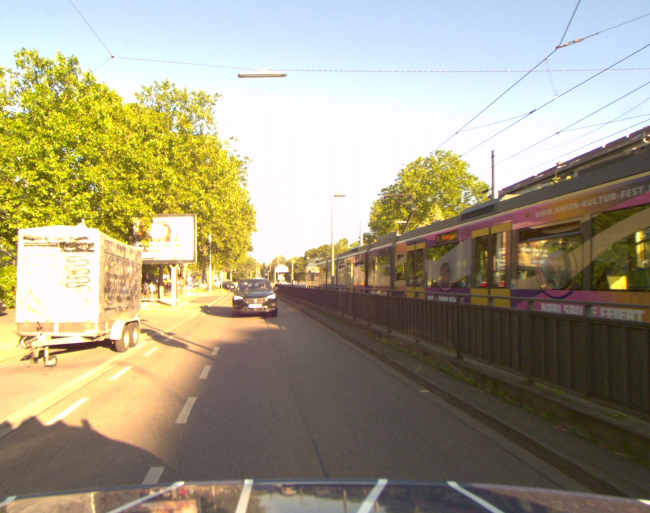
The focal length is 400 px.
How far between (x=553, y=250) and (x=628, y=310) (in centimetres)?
181

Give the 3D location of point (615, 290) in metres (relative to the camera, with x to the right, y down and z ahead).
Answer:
(5.96, 0.77, 9.74)

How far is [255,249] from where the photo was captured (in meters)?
67.1

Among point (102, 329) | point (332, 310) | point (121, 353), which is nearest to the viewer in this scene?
point (102, 329)

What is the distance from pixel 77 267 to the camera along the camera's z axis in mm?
6718

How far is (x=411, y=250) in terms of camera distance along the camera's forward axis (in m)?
14.6

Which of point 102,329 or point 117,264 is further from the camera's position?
point 117,264

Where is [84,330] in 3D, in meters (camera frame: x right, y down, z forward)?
(-4.58, 1.40, 6.70)

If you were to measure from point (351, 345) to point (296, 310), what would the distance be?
11.2 metres

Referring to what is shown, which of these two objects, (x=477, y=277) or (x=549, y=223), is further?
(x=477, y=277)

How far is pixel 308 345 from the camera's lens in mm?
9821

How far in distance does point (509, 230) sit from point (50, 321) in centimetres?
958

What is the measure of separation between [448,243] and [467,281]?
164 cm

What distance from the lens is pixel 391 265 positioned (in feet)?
54.6

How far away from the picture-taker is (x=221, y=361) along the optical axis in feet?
25.8

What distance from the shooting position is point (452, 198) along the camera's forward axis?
47.0 metres

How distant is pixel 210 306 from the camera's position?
79.0 feet

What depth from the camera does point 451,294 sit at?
1178 cm

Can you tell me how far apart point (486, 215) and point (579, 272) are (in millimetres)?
3461

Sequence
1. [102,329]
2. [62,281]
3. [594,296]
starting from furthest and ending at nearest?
[594,296] → [102,329] → [62,281]

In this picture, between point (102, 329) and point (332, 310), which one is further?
point (332, 310)

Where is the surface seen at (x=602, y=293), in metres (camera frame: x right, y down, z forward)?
(4.82, 0.71, 8.19)

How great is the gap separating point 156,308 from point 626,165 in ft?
62.0
